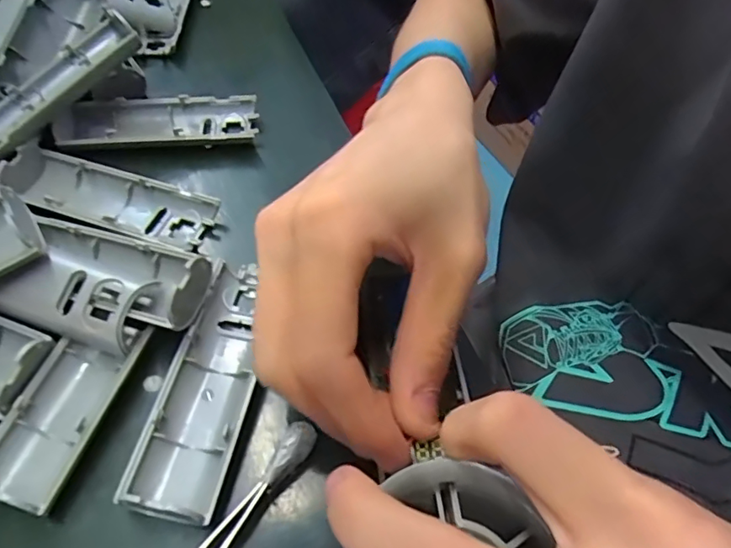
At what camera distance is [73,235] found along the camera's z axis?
0.226 metres

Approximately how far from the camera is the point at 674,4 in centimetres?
21.9

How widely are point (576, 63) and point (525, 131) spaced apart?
0.102 metres

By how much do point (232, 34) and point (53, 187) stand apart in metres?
0.172

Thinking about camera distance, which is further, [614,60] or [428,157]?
[614,60]

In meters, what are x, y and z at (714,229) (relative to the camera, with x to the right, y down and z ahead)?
(0.142, -0.018, 0.219)

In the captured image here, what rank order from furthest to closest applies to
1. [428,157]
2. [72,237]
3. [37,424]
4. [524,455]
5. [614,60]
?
[614,60] → [72,237] → [37,424] → [428,157] → [524,455]

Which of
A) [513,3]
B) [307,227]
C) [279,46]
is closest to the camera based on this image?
[307,227]

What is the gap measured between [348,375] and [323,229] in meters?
0.041

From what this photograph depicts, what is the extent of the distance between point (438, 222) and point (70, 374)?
0.159 meters

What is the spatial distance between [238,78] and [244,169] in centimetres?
8.4

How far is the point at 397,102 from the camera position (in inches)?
8.04

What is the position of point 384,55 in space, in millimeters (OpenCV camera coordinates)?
(26, -301, 726)

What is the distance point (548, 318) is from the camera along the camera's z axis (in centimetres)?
34.5

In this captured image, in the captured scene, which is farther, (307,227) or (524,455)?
(307,227)

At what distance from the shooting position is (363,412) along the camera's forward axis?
0.481 feet

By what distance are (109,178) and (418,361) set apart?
192 millimetres

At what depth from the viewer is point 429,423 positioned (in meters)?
0.164

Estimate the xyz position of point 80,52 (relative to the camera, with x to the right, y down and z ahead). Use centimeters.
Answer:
(-15.2, -11.8, 27.4)

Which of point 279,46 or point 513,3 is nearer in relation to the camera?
point 513,3

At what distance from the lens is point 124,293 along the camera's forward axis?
202 millimetres

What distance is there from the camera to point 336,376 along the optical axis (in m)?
0.143

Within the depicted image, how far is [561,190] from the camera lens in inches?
12.24
